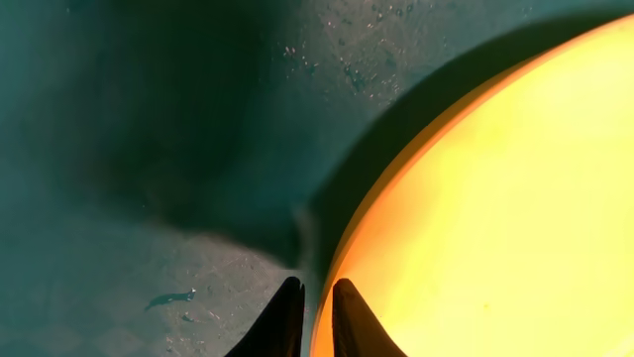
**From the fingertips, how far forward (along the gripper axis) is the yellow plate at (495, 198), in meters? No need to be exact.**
Around 0.02 meters

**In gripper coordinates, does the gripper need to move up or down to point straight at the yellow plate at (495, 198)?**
Up

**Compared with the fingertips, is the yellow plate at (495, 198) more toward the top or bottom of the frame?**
Top

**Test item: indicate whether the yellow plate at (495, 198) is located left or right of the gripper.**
Right

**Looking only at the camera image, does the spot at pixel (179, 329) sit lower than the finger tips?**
Yes

